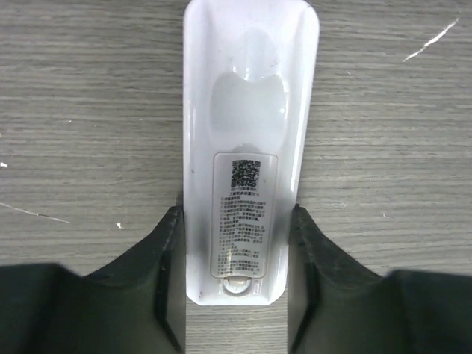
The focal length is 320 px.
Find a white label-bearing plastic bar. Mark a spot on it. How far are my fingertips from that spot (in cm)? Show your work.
Where the fingertips would meet: pixel (236, 215), depth: about 14.9 cm
White label-bearing plastic bar: pixel (251, 33), depth: about 11.0 cm
Ahead = object depth - fingertip depth = 11.0 - 14.9 = -3.9 cm
Right of the fingertips: about 0.6 cm
Down from the fingertips: about -6.7 cm
Total distance = sqrt(ahead^2 + right^2 + down^2) = sqrt((-3.9)^2 + 0.6^2 + (-6.7)^2) = 7.8 cm
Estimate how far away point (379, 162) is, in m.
0.150
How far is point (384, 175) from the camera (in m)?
0.152
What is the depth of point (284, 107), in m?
0.119
